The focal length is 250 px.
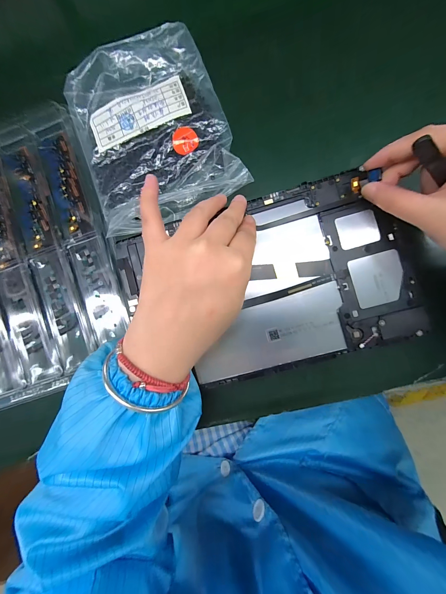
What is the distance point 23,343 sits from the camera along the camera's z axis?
259mm

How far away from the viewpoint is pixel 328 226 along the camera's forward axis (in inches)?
8.36

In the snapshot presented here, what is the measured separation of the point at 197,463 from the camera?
1.316 feet

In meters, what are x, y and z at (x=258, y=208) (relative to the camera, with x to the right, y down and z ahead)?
(0.031, -0.077, 0.219)

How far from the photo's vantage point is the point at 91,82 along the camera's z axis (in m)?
0.242

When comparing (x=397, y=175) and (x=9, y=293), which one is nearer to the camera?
(x=397, y=175)

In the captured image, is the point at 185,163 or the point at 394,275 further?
the point at 185,163

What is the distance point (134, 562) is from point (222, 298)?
0.221 m

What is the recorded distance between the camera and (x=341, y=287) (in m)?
0.211

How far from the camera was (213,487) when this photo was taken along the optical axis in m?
0.336

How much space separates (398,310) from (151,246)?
19.9cm

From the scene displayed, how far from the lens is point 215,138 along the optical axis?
0.243m

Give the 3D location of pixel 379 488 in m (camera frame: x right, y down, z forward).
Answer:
(0.205, 0.251, 0.330)

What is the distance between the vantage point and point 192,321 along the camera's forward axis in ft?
0.517

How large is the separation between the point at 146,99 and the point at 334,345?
0.281 m

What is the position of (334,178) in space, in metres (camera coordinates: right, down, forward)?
(0.094, -0.100, 0.212)

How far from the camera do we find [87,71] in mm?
238

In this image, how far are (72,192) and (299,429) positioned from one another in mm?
429

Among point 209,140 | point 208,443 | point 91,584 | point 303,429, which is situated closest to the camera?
point 91,584

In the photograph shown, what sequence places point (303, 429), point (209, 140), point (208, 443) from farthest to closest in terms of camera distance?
point (208, 443) → point (303, 429) → point (209, 140)

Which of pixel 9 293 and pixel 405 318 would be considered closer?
pixel 405 318

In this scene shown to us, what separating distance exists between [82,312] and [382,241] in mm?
283

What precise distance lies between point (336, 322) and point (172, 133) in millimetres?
230
